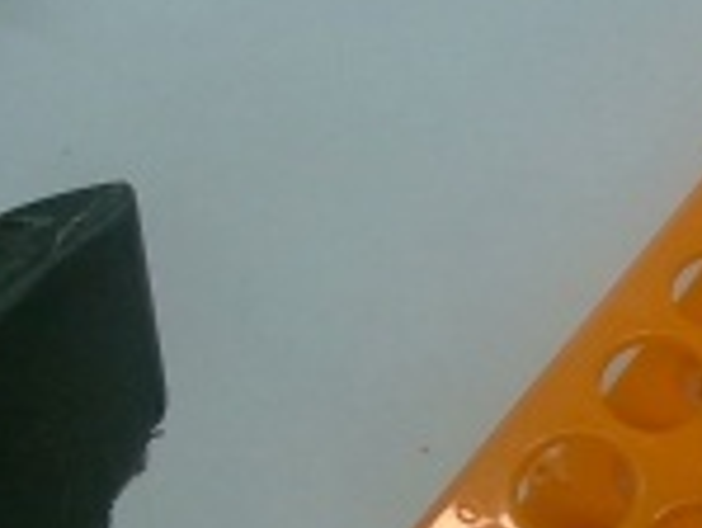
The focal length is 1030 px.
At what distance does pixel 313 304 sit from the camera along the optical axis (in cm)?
25.6

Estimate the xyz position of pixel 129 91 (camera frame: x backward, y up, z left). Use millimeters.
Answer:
(-333, 53, 66)

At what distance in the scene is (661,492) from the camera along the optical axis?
0.482 feet

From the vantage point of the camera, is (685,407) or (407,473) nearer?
(685,407)

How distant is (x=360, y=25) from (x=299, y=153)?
5.8cm

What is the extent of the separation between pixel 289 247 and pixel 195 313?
0.028 meters

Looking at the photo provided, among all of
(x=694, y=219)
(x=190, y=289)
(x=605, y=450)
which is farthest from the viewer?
(x=190, y=289)

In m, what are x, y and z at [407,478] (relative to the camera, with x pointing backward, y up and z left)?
(-0.217, -0.045, -0.012)

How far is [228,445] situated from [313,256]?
5.5 centimetres

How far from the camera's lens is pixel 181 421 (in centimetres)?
24.3

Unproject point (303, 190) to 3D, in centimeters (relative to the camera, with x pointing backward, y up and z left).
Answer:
(-28.4, 2.0, 1.1)

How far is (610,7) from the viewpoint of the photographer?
12.09 inches

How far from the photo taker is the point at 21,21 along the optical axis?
1.231 feet

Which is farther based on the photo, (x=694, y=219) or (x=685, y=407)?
(x=694, y=219)

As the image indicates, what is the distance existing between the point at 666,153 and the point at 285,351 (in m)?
0.109

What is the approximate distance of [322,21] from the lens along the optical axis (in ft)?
1.103

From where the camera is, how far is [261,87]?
1.047 ft

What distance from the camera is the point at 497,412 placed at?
8.73 inches

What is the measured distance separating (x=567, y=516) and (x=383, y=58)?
19.3 centimetres

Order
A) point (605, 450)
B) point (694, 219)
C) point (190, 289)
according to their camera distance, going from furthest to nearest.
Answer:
point (190, 289)
point (694, 219)
point (605, 450)

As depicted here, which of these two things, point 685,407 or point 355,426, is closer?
point 685,407

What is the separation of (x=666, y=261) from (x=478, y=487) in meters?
0.053

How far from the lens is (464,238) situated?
10.14 inches
